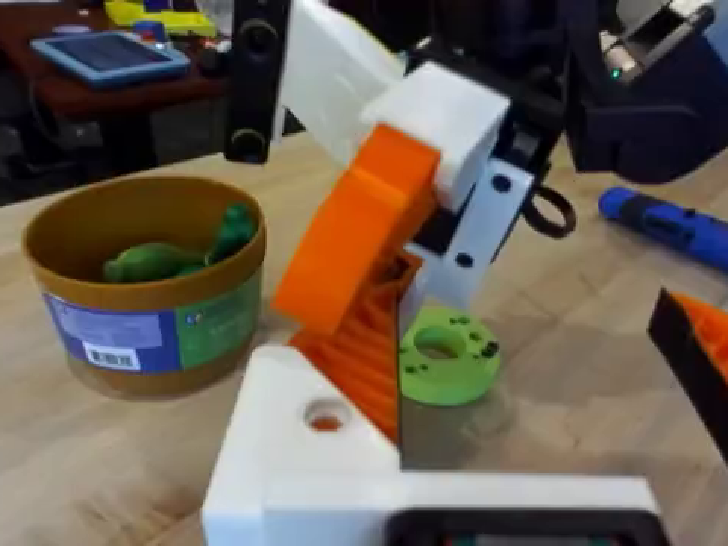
Give a pixel on any orange ribs, and its distance along the optical axis in cm.
<366, 357>, 11 cm
Give an estimate of the distance between the point at <615, 120> and the point at <243, 65>. (in cm) Round it. Reply in plain English.
They're about 15 cm apart.
